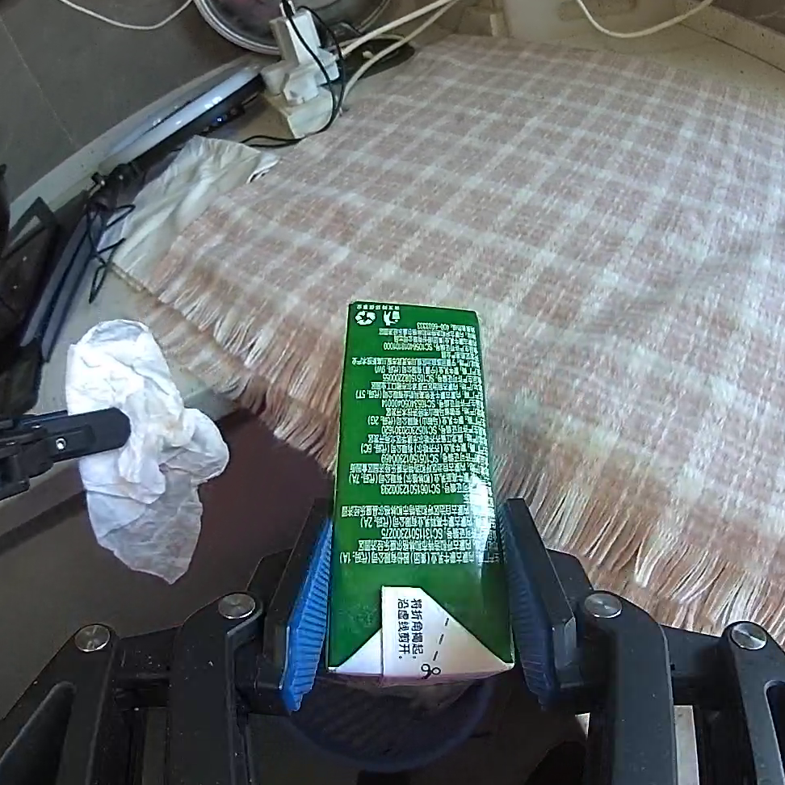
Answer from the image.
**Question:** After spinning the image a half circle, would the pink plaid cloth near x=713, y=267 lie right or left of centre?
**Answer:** left

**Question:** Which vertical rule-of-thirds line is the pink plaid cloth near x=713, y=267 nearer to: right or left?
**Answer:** right

